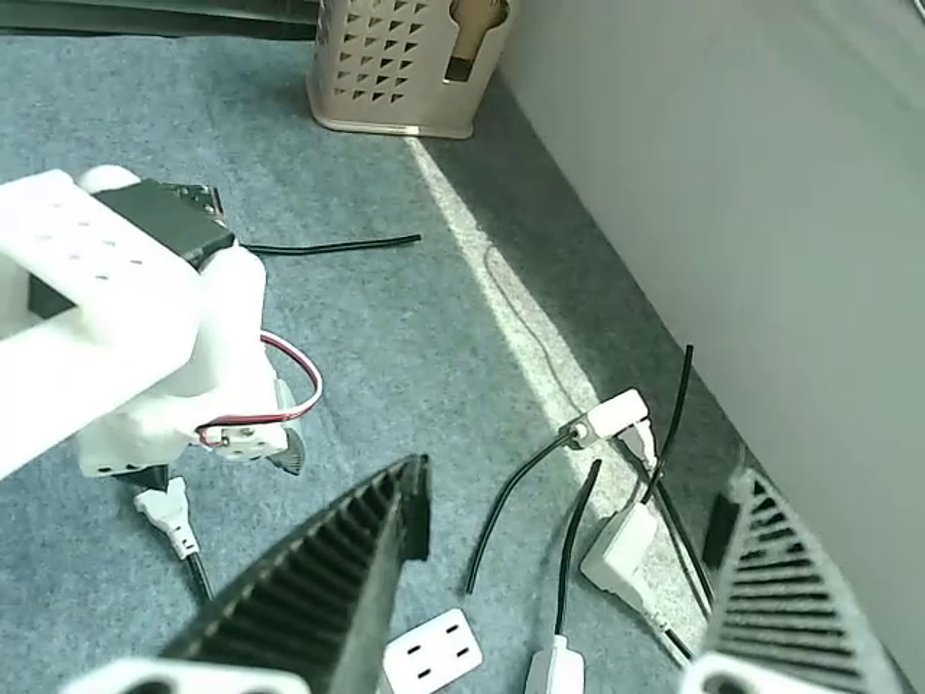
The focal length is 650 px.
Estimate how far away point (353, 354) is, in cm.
42.2
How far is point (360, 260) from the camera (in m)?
0.466
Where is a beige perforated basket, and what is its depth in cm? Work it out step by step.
Position in the image: (406, 65)
Endpoints: (311, 69), (495, 69)
Size in the image = 495 − 311 = 184 px
Actual size ≈ 14.4 cm
Depth = focal length × actual size / size in the image = 650 × 14.4 / 184 = 50.9 cm
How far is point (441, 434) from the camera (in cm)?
41.1
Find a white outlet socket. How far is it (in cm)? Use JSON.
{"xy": [435, 652], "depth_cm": 32.1}
